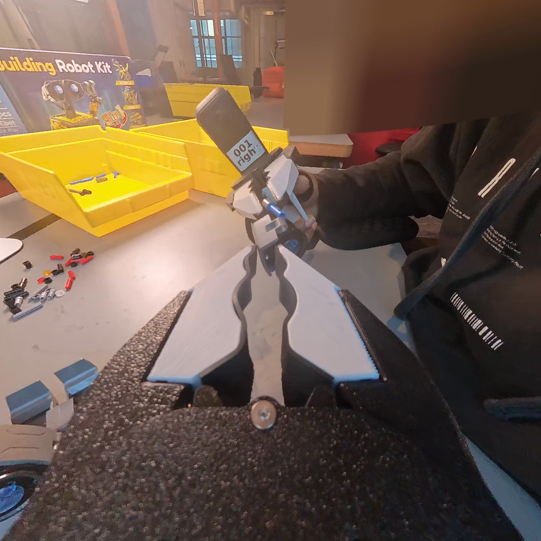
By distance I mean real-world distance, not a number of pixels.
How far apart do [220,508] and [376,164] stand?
41.8 centimetres

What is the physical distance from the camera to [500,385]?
15.3 cm

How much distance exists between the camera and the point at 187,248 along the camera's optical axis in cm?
34.4

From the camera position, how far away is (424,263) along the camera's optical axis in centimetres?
29.4

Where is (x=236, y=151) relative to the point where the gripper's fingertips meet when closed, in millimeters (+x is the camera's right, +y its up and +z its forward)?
(-41, 129, 120)

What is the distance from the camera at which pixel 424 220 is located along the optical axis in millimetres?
436

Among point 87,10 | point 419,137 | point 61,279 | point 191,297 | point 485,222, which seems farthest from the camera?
point 87,10

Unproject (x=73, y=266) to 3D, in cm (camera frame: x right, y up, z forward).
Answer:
(-26.2, 0.5, 30.2)

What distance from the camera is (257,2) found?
417.3 cm

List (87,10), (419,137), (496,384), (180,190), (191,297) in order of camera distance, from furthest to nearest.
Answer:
(87,10) > (180,190) > (419,137) > (496,384) > (191,297)

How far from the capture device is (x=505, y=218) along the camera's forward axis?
0.586 ft

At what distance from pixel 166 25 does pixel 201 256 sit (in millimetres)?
5127

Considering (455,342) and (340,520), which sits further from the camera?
(455,342)

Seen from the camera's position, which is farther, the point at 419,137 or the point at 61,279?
the point at 419,137

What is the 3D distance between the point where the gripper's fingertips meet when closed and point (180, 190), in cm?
35.1

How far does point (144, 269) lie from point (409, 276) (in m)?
0.345

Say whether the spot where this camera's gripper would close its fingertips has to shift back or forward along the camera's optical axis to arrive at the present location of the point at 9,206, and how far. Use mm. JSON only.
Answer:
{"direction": "forward", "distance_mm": 273}

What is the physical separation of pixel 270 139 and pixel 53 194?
0.444 metres

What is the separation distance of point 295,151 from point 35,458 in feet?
0.930

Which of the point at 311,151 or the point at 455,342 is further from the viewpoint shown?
the point at 311,151

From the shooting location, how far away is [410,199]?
35.1 cm

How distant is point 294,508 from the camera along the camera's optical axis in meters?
0.039

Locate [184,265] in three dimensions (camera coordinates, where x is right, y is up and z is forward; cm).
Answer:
(-11.7, 0.6, 31.1)

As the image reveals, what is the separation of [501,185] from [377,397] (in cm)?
24.0

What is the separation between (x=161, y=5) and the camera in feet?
12.247

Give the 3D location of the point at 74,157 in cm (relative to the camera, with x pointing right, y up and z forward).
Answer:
(-42.6, 24.7, 49.5)

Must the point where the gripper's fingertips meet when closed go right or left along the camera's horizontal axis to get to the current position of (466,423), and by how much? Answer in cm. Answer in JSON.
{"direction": "right", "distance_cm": 14.2}
